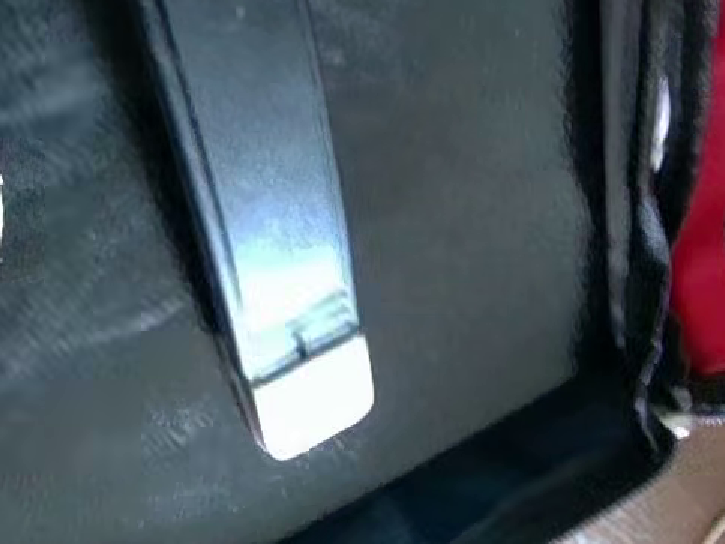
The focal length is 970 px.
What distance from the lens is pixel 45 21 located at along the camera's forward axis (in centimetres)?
13.8

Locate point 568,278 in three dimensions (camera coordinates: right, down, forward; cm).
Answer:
(4.6, 0.2, 22.5)

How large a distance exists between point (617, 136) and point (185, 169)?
9.7 cm

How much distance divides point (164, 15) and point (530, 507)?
6.18 inches

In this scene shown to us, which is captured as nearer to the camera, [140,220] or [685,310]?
[140,220]

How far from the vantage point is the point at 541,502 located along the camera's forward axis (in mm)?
242

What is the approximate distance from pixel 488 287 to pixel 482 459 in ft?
0.164

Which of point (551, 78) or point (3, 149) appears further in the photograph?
point (551, 78)

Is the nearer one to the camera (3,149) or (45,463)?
(3,149)

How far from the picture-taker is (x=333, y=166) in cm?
16.7

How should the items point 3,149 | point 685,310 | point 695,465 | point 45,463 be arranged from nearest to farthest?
point 3,149 → point 45,463 → point 685,310 → point 695,465

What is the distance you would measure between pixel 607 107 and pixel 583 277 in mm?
43

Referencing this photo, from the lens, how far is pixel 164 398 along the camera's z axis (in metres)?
0.184

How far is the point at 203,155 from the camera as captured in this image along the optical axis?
0.151m

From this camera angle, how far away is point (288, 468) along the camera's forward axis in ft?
0.688

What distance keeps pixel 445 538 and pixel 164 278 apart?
4.13 inches

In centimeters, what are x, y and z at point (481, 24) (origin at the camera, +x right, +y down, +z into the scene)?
(2.1, -4.4, 17.5)

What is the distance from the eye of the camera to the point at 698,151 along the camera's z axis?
21.8cm

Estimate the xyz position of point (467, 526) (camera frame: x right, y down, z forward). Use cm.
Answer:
(2.5, 6.1, 23.7)

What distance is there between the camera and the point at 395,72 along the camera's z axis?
0.559 feet

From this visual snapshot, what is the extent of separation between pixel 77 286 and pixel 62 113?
3.2 centimetres

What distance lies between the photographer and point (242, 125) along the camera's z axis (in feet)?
0.498

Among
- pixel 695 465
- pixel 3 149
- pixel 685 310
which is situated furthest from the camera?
pixel 695 465
